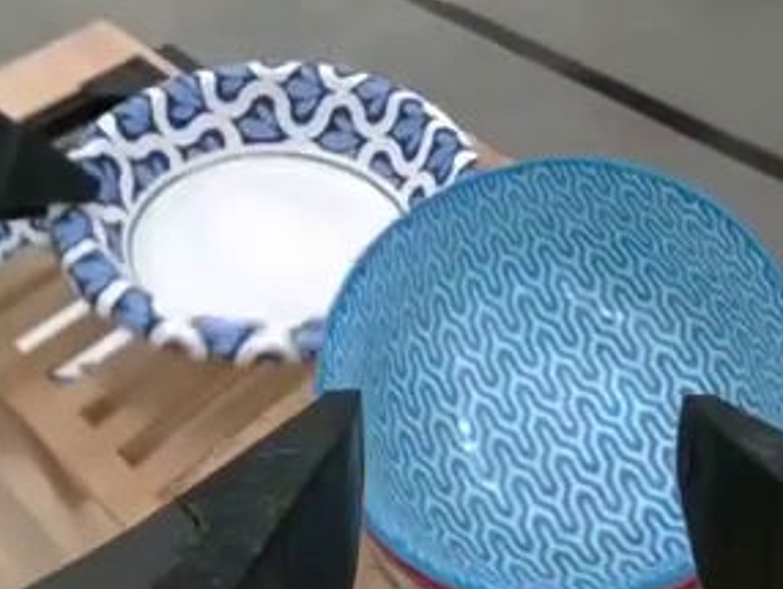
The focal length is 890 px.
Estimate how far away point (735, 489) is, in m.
0.087
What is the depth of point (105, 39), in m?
0.822
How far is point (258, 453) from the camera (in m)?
0.086
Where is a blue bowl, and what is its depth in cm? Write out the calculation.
Pixel: (570, 297)
Edges: (410, 566), (698, 193)
Span in the image = sqrt((698 - 410)^2 + (566 - 193)^2) = 471 px
True span ≈ 11.9 cm
Depth = focal length * true span / span in the image = 890 * 11.9 / 471 = 22.5 cm
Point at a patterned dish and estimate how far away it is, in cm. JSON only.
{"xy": [258, 163], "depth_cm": 43.6}
